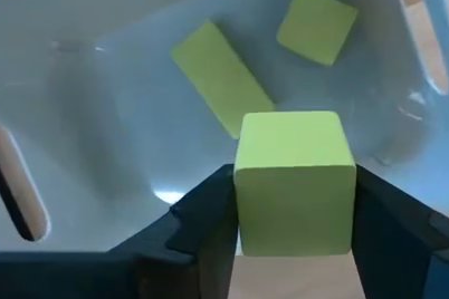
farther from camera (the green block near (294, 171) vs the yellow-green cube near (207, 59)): yellow-green cube
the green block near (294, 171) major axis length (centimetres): 4.2
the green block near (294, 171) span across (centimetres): 3.0
